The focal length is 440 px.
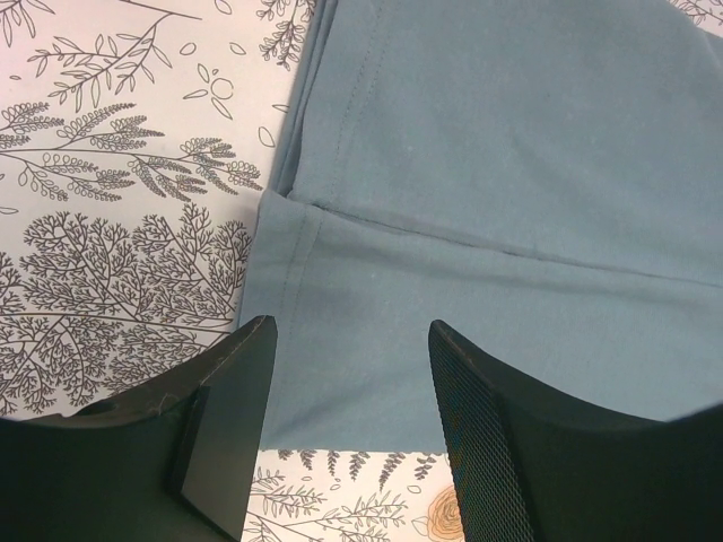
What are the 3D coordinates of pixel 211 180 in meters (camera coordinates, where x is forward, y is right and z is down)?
(0.177, -0.056, -0.038)

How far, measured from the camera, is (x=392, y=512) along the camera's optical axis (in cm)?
24.2

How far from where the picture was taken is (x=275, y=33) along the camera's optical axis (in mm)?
172

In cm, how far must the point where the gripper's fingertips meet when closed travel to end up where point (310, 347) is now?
6.1

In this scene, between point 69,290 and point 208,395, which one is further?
point 69,290

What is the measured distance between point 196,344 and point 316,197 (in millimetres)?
82

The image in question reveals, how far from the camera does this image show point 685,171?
0.802 ft

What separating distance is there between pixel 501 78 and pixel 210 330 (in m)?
0.173

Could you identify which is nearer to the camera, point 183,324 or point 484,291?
point 183,324

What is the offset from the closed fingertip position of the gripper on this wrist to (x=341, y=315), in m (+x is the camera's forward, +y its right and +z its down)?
(0.057, -0.004, 0.001)

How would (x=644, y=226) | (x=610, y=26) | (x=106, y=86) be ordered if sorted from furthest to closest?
(x=644, y=226)
(x=610, y=26)
(x=106, y=86)

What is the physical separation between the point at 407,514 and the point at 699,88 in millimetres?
281

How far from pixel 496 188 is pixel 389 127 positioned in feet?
0.203

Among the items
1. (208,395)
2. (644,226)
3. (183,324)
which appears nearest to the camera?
(208,395)

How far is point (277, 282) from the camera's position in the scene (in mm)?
192

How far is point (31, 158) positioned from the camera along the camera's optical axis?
6.23 inches

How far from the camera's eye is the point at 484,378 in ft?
0.302

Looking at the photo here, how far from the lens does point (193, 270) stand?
18.3cm

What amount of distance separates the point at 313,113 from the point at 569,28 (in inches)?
5.16

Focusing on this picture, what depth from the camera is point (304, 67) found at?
0.582 ft

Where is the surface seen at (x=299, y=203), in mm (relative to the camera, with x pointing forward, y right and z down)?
(188, -22, -30)

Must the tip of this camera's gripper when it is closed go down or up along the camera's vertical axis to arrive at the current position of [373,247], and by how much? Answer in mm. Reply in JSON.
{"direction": "up", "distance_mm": 30}

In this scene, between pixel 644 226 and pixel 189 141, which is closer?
pixel 189 141

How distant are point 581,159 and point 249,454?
8.21 inches

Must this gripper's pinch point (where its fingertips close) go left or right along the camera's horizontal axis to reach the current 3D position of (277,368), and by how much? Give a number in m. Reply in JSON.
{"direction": "left", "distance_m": 0.033}

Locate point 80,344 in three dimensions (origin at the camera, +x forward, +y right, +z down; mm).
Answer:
(177, -110, 28)

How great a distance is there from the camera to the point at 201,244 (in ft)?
0.597
